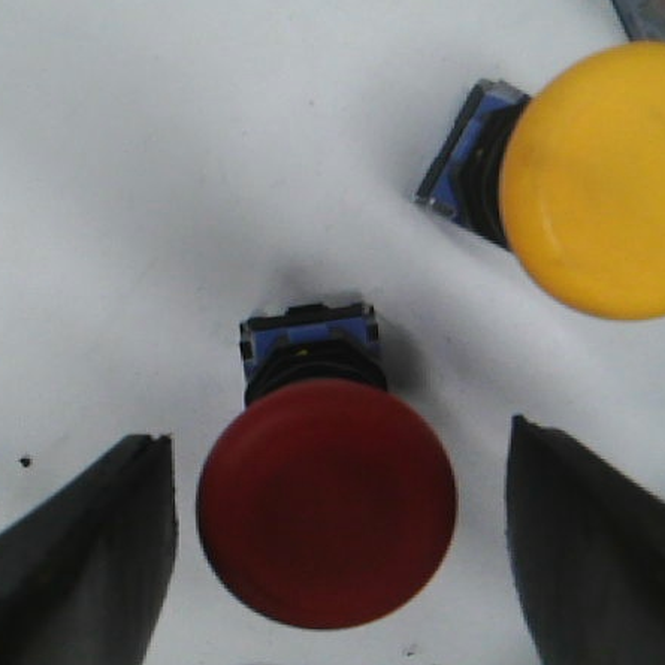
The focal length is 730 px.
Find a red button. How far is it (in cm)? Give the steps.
Pixel: (329, 496)
Endpoints: (198, 504), (455, 504)
Size in the image = 455 − 198 = 257 px
Physical size ≈ 3.8 cm
Distance from the camera = focal length × physical size / size in the image = 730 × 3.8 / 257 = 10.8 cm
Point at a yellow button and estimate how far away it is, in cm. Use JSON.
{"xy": [638, 172], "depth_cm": 10.0}
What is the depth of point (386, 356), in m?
0.18
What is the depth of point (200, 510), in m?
0.11
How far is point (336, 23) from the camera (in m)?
0.17
